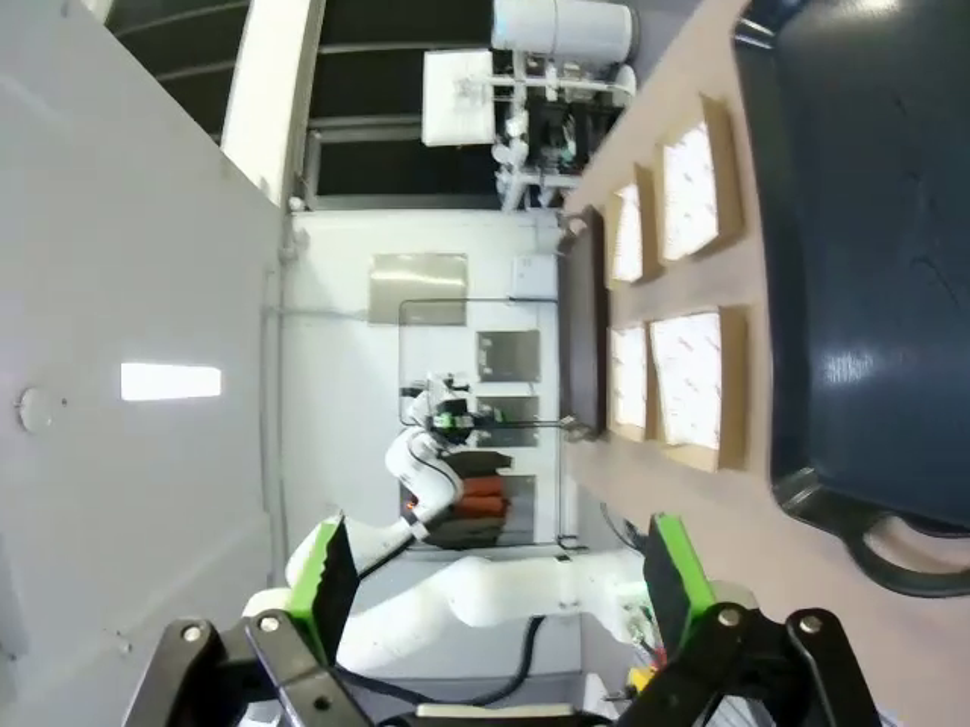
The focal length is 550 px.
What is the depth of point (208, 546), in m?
2.903
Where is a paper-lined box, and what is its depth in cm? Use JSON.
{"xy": [699, 349], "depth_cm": 49.2}
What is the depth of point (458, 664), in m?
3.999
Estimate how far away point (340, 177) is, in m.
4.640
